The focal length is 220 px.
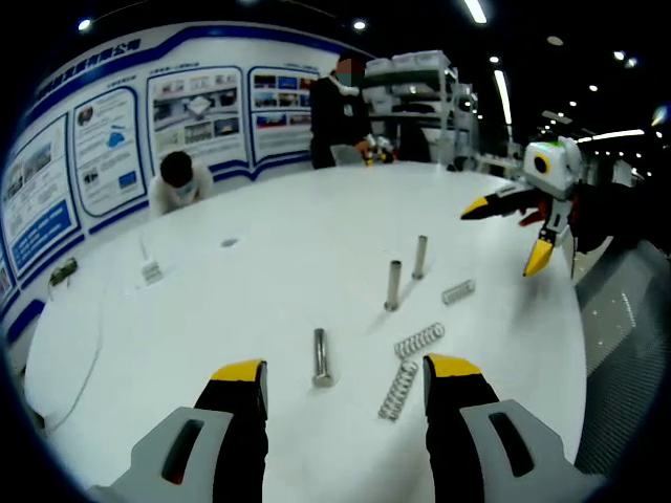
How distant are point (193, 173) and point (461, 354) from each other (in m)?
1.37

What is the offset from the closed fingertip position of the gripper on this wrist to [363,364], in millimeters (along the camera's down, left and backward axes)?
(36, -16, -62)

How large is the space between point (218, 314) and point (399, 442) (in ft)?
0.77

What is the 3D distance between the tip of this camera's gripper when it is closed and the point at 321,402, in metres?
0.07

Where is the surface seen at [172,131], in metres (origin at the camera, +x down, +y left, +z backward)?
(-1.068, 1.433, -1.254)

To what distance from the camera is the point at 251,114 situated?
1762 millimetres

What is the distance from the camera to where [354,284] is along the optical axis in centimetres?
28.0

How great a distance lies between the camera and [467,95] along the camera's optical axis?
2.20m

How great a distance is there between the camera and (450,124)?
7.595 feet

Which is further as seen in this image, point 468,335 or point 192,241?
point 192,241

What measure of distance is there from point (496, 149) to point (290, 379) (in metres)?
5.10

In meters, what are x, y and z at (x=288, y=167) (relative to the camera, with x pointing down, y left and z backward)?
(-1.014, 0.586, -2.320)

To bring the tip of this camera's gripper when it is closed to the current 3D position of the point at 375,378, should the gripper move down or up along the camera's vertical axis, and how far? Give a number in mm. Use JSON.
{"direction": "down", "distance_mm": 43}

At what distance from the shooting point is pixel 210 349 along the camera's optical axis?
0.19 metres

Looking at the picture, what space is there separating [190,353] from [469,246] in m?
0.45

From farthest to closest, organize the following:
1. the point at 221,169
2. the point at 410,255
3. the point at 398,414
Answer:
the point at 221,169
the point at 410,255
the point at 398,414

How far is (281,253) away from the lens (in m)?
0.36

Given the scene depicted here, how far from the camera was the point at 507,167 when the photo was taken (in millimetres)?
3335

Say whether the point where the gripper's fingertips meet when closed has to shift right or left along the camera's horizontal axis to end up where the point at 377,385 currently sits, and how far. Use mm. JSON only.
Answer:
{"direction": "right", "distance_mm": 27}

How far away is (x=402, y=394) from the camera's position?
147 mm

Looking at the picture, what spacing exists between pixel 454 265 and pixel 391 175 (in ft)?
2.61

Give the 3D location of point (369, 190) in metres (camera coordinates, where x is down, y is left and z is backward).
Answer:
(-0.227, -0.098, -0.729)

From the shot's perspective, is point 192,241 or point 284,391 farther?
point 192,241

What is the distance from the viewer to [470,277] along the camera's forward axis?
0.28 meters

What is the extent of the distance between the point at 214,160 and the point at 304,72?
151.8 centimetres

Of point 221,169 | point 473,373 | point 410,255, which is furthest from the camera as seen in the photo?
point 221,169

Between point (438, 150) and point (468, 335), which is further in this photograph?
point (438, 150)
